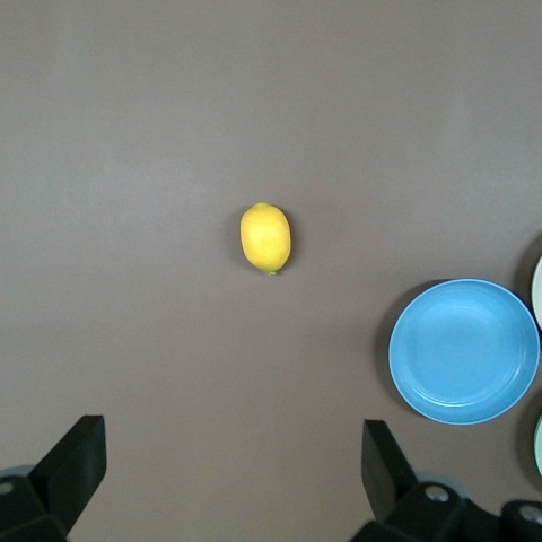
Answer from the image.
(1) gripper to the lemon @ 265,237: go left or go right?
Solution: right
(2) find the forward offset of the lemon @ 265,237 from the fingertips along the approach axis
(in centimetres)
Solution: 38.5
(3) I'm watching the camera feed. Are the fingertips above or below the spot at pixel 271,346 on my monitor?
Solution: below
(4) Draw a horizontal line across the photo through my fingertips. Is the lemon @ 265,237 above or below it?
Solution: above
